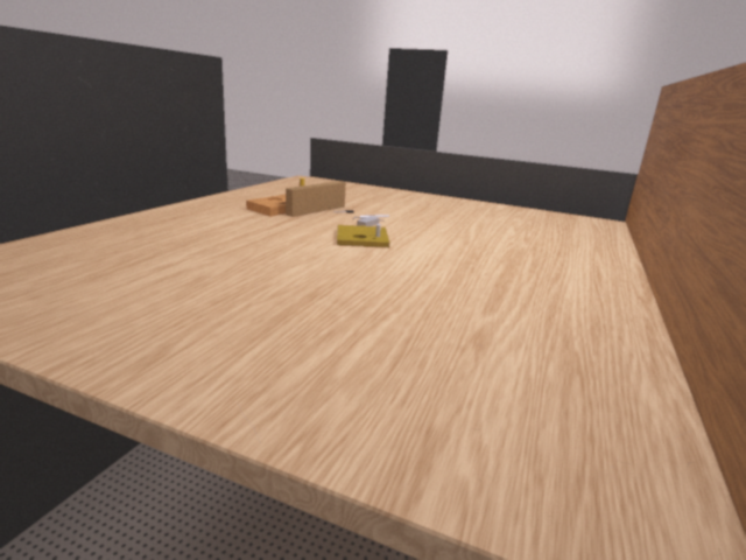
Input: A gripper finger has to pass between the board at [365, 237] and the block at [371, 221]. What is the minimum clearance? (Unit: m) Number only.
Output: 0.027
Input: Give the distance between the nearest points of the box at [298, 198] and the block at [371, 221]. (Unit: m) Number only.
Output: 0.127
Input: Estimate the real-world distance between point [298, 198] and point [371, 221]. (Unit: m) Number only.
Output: 0.169
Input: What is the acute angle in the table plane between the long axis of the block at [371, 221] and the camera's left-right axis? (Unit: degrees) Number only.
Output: 57
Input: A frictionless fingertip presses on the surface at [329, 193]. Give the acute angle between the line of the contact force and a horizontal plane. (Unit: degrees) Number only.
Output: 0
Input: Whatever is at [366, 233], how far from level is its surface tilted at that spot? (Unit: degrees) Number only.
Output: 2
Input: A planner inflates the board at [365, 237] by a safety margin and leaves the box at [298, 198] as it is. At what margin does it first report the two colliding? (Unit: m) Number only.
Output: 0.130
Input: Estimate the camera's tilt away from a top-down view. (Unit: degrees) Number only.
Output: 69
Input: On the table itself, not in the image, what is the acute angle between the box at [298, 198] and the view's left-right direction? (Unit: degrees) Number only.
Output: 51
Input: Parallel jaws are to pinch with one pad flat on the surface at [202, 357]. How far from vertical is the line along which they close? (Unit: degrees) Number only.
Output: 0
